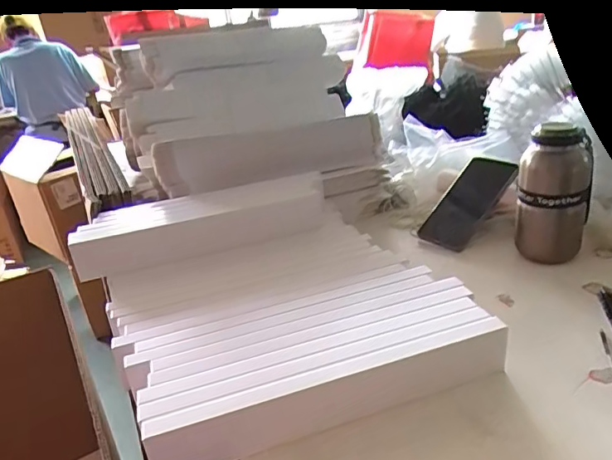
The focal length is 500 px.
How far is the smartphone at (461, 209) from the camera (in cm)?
69.6
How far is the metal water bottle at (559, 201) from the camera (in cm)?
59.8
